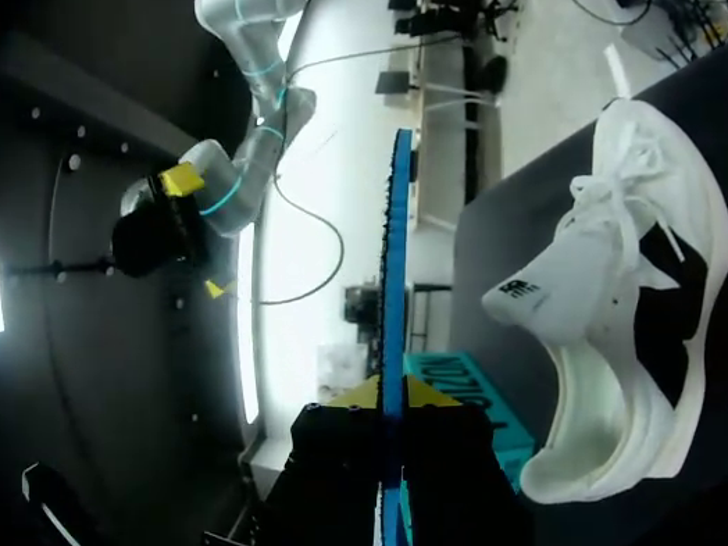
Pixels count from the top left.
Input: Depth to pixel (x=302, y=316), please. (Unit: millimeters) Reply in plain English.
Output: The estimated depth of pixel (x=302, y=316) from the camera is 3334 millimeters.
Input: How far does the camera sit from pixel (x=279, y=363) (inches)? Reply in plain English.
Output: The distance between the lens and pixel (x=279, y=363) is 135.3 inches.
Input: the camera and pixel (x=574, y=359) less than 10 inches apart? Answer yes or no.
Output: Yes
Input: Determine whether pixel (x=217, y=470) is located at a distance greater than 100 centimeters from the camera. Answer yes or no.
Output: Yes
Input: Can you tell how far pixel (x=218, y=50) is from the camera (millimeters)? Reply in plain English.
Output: Pixel (x=218, y=50) appears at a camera distance of 2612 millimeters.
